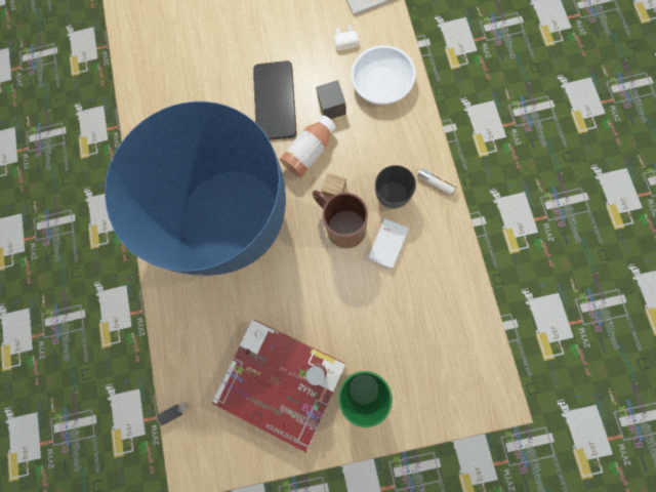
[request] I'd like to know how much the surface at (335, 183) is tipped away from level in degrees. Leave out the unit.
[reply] 0
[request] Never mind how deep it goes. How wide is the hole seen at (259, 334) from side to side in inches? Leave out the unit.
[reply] 0.5
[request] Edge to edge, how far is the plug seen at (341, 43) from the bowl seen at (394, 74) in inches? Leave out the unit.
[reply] 1.2
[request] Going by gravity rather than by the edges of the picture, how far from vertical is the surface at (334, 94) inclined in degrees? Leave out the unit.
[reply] 90
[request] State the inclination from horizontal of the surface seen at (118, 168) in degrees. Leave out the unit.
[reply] 89
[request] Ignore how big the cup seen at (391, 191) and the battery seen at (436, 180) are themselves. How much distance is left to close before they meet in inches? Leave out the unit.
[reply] 0.9
